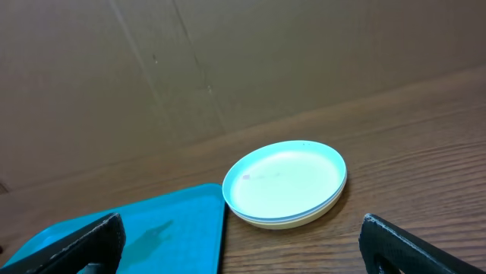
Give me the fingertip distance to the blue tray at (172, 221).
I'd put it at 34.3 cm.
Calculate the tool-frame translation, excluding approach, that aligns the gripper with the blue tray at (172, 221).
The gripper should go 11.3 cm to the left and 22.3 cm down.
